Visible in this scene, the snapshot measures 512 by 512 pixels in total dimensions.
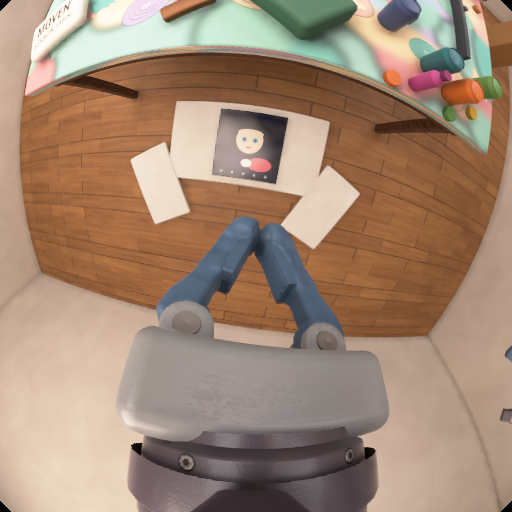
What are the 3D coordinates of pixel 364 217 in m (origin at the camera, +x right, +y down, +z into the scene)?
(0.683, -0.242, 1.212)

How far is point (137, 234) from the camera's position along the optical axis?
4.341ft

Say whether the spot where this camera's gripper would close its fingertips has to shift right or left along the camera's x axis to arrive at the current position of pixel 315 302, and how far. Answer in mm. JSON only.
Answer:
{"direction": "right", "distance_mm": 24}

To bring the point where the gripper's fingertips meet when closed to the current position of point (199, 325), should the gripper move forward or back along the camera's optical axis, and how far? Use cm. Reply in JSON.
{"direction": "back", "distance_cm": 5.9}

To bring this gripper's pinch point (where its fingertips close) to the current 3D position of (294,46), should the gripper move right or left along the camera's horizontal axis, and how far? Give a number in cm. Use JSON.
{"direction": "right", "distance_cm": 8.1}

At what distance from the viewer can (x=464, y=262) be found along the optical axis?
1319 mm

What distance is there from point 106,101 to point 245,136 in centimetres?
99.2

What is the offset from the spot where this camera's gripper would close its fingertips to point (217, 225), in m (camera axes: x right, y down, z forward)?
(-0.236, -0.174, 1.157)

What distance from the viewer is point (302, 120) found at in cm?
95.8

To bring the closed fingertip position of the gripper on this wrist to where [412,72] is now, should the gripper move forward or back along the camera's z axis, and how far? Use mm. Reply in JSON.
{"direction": "forward", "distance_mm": 156}

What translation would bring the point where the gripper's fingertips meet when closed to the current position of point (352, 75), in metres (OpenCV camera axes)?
(0.223, -0.407, 0.211)

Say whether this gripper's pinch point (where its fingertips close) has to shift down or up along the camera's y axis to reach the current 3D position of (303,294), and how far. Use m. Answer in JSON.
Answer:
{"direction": "down", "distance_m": 0.029}

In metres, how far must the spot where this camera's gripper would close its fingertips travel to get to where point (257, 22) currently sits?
0.515

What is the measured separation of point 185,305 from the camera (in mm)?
67

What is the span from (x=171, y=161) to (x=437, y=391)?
107.03 inches

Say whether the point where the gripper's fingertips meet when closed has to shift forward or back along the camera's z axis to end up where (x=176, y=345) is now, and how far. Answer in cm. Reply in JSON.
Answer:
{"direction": "back", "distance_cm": 8.0}

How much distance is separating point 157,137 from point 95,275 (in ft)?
4.294

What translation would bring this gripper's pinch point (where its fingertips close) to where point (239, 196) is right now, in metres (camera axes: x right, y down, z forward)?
(-0.095, -0.329, 1.069)

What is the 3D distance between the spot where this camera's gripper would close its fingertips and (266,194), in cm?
111.2

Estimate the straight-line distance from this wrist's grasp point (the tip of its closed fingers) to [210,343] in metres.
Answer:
0.084
